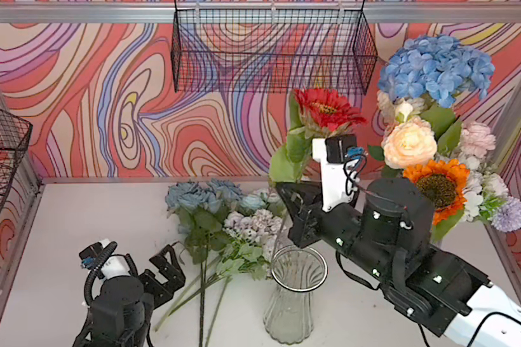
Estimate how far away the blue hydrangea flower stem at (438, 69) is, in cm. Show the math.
True span ≈ 17.0 cm
Endpoints: (387, 60), (489, 78)
Apparent span = √((489 − 387)² + (78 − 60)²) = 104 px
Focal length ≈ 470 px
Depth = focal length × true span / apparent span = 470 × 17.0 / 104 = 76.8 cm
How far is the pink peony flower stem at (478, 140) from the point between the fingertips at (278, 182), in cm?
43.8
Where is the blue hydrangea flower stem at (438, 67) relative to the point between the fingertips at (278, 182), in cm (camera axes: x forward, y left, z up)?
8.3, -26.7, 19.5
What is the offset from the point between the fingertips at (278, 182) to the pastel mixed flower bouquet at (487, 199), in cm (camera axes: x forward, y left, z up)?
11.9, -36.6, -1.9
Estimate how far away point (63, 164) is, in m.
1.236
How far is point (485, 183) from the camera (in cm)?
82.6
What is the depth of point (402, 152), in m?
0.726
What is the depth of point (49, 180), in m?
1.267
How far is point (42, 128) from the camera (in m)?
1.157
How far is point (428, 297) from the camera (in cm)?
49.6
